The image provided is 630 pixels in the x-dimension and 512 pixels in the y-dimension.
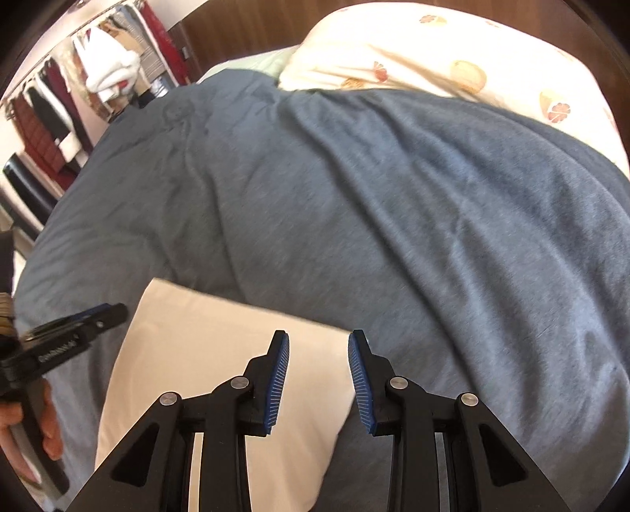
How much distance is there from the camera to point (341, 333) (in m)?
0.15

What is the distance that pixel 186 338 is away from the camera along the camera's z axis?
6.98 inches

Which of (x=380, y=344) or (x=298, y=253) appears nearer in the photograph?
(x=380, y=344)

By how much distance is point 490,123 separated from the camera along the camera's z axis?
17.4cm

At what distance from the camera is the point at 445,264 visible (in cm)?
16.1

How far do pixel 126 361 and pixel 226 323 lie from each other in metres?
0.13

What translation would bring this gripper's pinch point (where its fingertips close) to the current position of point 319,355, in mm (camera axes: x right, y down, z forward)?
(0, 18, 20)

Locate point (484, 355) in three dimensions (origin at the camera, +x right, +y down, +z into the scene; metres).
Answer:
(0.109, 0.055, 0.125)

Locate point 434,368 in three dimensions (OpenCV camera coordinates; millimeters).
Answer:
(75, 63, 135)

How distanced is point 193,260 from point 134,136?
725mm

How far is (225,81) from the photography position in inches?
14.93

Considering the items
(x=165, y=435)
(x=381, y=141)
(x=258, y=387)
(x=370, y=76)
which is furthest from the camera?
(x=370, y=76)

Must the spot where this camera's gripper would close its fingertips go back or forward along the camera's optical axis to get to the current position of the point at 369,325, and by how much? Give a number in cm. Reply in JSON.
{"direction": "forward", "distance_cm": 3.2}

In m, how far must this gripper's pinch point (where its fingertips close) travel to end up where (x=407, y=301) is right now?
0.07

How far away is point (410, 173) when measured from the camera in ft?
0.72

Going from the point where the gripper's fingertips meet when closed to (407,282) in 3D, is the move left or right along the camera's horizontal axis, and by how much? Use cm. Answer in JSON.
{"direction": "right", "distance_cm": 6.3}

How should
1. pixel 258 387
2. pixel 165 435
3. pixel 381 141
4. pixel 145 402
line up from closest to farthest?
1. pixel 165 435
2. pixel 258 387
3. pixel 145 402
4. pixel 381 141

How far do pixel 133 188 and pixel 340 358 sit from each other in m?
0.49

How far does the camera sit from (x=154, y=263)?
24.1 centimetres

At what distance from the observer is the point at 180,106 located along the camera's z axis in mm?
435

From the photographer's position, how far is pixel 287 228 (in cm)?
21.8

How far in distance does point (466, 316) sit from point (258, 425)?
14.3 centimetres

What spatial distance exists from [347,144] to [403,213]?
0.12 m

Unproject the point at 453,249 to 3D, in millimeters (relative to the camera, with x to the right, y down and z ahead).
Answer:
(103, -17, 165)

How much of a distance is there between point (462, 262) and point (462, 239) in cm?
2.1

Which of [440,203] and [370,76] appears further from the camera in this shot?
[370,76]
